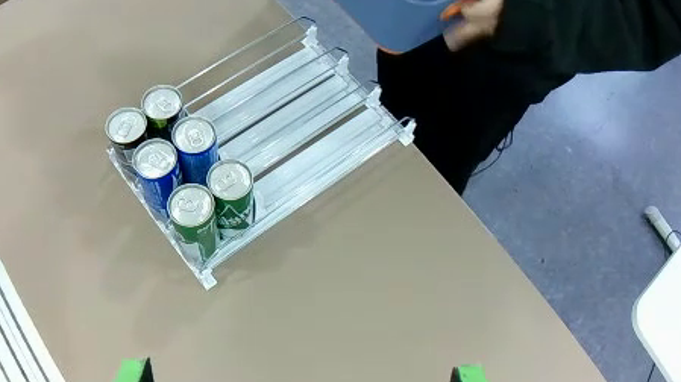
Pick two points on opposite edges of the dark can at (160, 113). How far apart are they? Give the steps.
Physical span ≈ 4.7 cm
Endpoints: (145, 116), (183, 109)
Span in the image = sqrt((183 - 145)^2 + (116 - 109)^2) = 39 px
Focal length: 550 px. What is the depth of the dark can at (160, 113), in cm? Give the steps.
Distance from the camera = focal length * physical span / span in the image = 550 * 4.7 / 39 = 66.3 cm
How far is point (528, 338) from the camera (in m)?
0.70
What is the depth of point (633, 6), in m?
0.52
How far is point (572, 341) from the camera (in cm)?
70.0
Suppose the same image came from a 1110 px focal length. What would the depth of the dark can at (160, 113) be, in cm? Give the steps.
Distance from the camera = focal length * physical span / span in the image = 1110 * 4.7 / 39 = 133.8 cm
